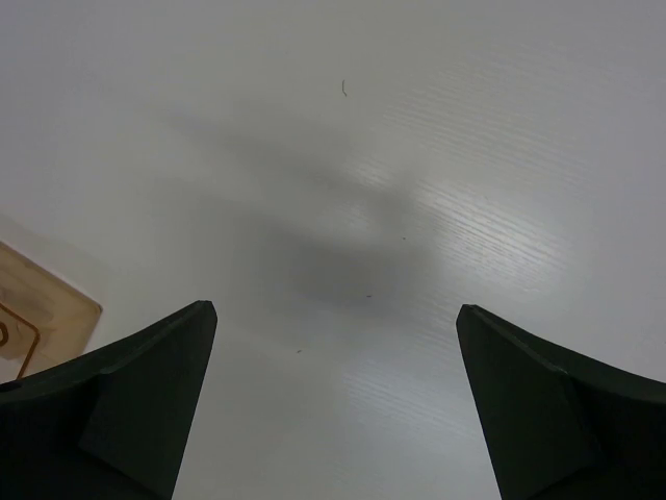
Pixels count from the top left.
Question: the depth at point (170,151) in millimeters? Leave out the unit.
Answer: 299

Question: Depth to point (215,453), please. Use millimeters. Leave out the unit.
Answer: 327

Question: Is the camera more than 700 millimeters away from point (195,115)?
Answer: no

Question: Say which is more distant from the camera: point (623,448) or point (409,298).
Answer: point (409,298)

